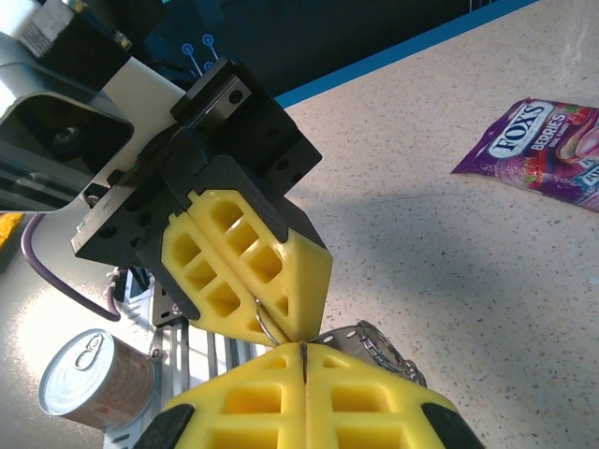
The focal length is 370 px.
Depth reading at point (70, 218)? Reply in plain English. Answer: As far as I can tell, point (70, 218) is 61.8 centimetres from the camera.
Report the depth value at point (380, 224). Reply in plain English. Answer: The camera sees point (380, 224) at a depth of 39.7 centimetres.
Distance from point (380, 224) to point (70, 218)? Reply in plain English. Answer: Straight-line distance, point (70, 218) to point (380, 224): 52.6 centimetres.
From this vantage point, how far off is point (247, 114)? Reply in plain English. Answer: From the lens, point (247, 114) is about 15.7 centimetres away.
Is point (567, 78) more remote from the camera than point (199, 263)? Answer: Yep
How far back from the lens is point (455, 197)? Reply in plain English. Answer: The z-distance from the camera to point (455, 197) is 38.9 centimetres.
